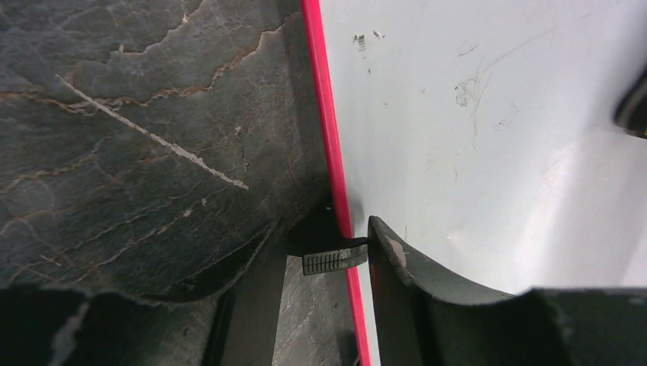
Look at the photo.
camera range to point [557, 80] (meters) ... 0.161
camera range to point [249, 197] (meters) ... 0.131
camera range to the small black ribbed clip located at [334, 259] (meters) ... 0.142
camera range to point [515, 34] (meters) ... 0.143
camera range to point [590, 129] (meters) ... 0.184
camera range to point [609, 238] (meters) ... 0.239
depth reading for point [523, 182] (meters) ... 0.180
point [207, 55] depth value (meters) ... 0.105
